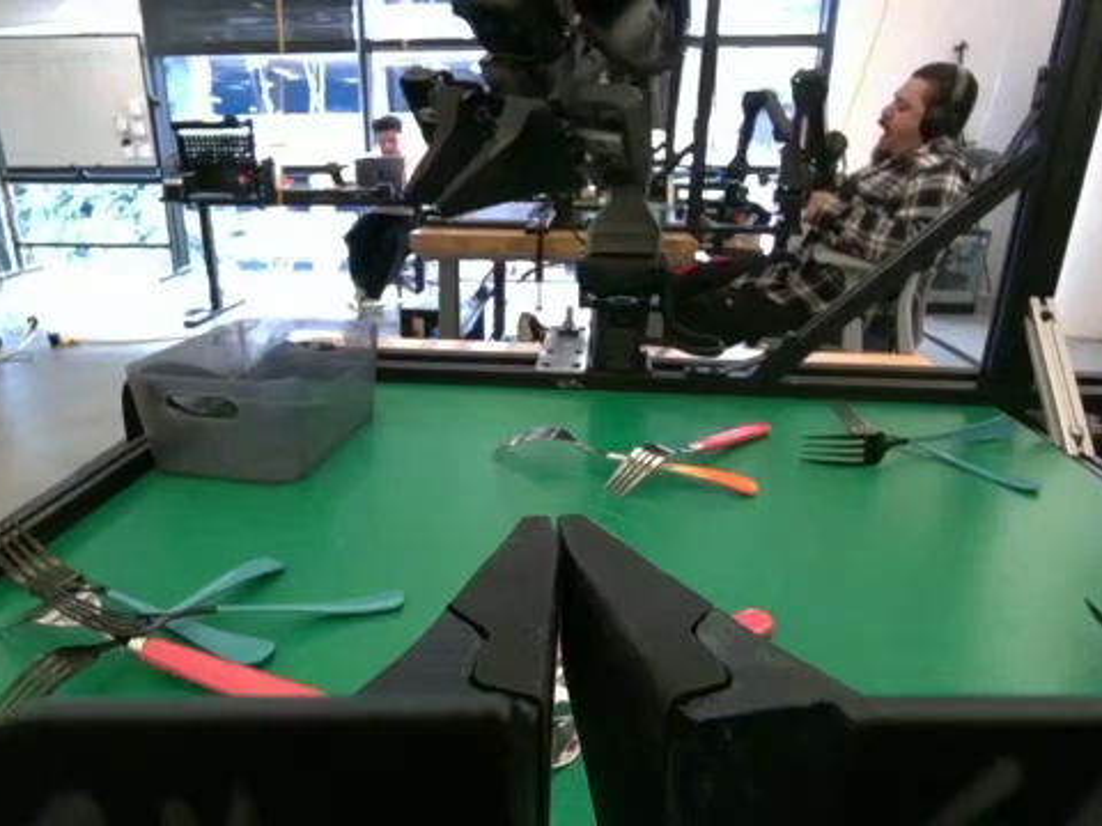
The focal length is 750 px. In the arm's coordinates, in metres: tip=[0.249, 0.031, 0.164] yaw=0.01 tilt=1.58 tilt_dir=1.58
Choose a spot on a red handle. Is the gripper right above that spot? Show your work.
Red handle: pixel (205, 668)
Spot straight below the gripper: below the image
Gap right in the image ≈ -0.137 m
Gap up in the image ≈ 0.183 m
Image right, in the arm's axes = (cos(yaw), sin(yaw)) = (cos(0.01), sin(0.01)) = (1.000, 0.010)
Image up, in the arm's axes = (-sin(yaw), cos(yaw)) = (-0.010, 1.000)
Move = gap right · image right + gap up · image up = -0.137 · (1.000, 0.010) + 0.183 · (-0.010, 1.000) = (-0.139, 0.182) m
New position = tip + move = (0.249, 0.031) + (-0.139, 0.182) = (0.110, 0.213) m
Distance to move = √((-0.139)² + 0.182²) = 0.229 m
Lined up (within 0.02 m)? 0.229 ≥ 0.02, so no
